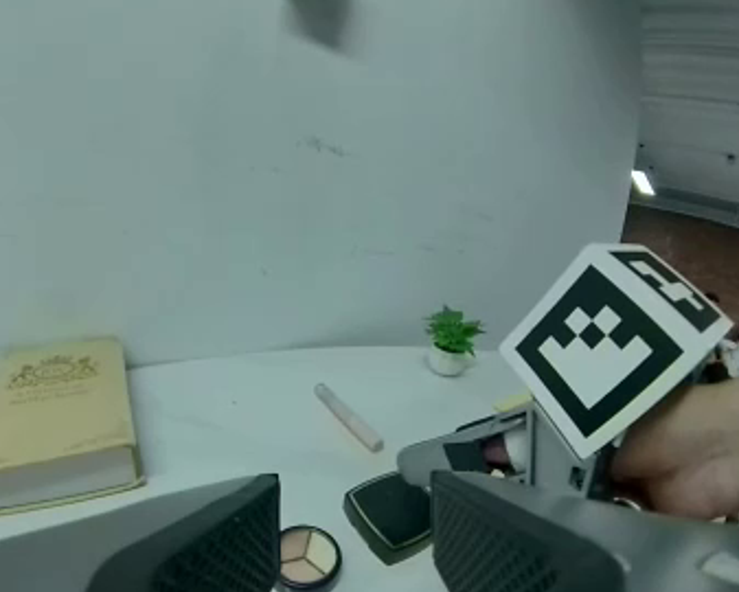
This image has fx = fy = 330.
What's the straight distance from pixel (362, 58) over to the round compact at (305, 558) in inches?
approx 23.9 inches
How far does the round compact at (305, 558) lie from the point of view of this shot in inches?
6.8 inches from the camera.
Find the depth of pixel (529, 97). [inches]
29.0 inches or so.
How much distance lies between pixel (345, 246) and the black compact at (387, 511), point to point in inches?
My estimate is 15.8 inches.
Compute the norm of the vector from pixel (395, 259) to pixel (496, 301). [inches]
roughly 16.4 inches
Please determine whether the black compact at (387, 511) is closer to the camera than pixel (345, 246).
Yes
